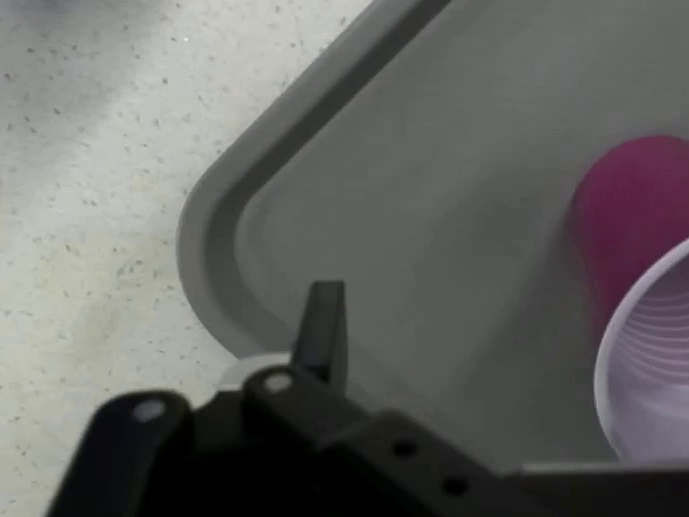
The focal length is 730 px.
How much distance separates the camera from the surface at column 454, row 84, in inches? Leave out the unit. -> 10.7
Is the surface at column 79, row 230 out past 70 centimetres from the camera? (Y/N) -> N.
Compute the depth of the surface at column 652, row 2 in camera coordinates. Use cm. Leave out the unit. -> 25.1
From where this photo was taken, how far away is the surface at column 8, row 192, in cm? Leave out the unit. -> 31.3
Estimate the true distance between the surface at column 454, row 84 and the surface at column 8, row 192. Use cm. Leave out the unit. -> 18.8
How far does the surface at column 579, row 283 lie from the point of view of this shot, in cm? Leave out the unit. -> 30.3
